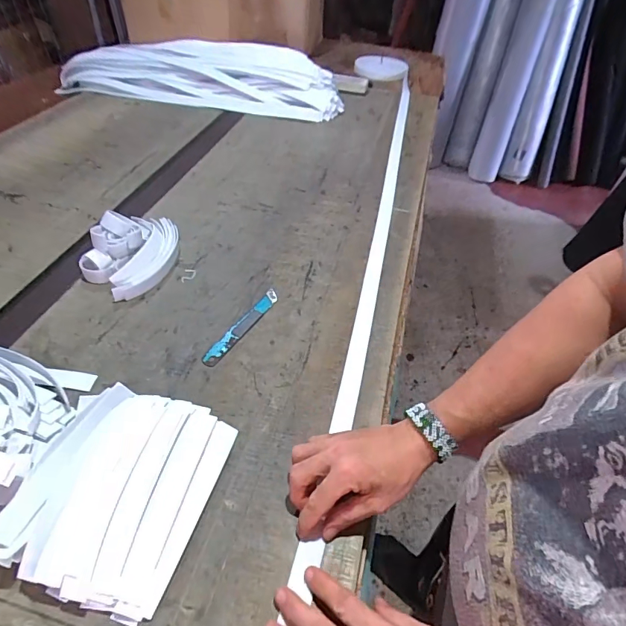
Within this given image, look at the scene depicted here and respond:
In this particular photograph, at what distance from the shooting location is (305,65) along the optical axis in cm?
114.5

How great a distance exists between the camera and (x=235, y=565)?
399 millimetres

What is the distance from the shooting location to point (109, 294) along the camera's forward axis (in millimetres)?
645

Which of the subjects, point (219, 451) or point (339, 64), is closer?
point (219, 451)

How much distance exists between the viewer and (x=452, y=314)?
1803mm

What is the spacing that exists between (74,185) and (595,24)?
261.2 cm

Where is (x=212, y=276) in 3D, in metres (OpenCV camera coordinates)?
(-0.167, -0.061, 0.698)

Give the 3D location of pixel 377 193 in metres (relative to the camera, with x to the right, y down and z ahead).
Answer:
(0.138, -0.255, 0.898)

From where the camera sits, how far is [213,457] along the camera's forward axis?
47.1 centimetres

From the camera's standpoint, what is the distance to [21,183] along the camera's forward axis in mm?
873

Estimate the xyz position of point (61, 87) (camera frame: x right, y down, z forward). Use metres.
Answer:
(-0.759, -0.680, 1.270)

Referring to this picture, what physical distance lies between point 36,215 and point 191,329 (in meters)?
0.442

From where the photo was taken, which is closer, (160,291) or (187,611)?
(187,611)

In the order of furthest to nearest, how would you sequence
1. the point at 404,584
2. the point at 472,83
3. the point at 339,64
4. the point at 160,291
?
the point at 472,83
the point at 339,64
the point at 404,584
the point at 160,291

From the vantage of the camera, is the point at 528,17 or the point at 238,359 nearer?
the point at 238,359

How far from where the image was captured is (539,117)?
239.1 cm

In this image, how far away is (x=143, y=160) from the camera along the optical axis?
0.994m

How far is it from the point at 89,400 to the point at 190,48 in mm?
1134

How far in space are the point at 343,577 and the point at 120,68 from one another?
1432 millimetres

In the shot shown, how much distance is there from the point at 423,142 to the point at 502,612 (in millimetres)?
1028

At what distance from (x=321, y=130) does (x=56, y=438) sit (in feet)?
3.122

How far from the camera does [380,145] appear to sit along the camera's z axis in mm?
1054

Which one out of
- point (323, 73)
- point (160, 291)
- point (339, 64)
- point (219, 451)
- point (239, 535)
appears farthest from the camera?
point (339, 64)
